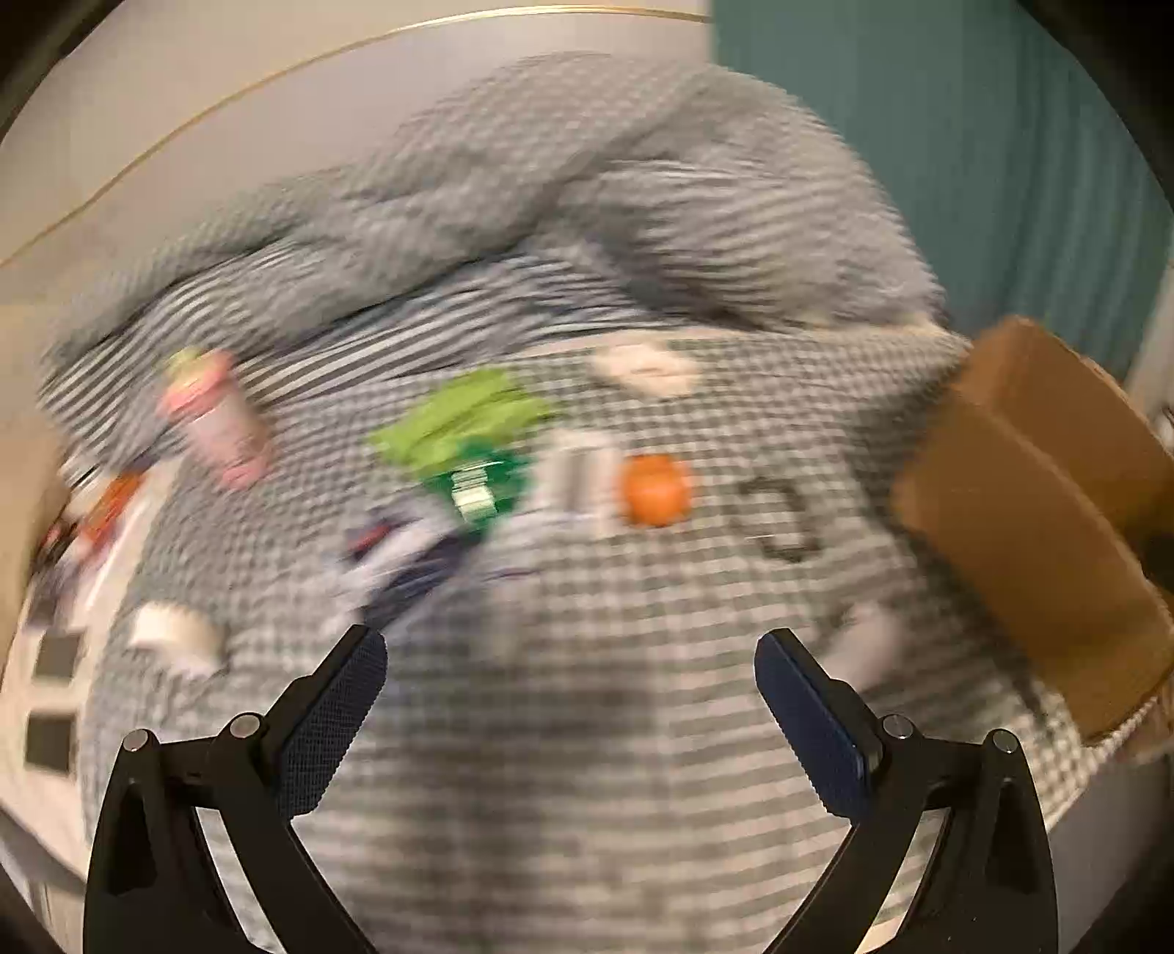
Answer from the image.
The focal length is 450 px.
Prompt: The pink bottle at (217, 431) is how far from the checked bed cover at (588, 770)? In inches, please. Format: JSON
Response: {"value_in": 17.2}

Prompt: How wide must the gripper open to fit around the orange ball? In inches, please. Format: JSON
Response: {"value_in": 2.2}

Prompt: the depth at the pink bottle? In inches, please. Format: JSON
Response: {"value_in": 13.5}

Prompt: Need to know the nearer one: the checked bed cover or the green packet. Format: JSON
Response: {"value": "checked bed cover"}

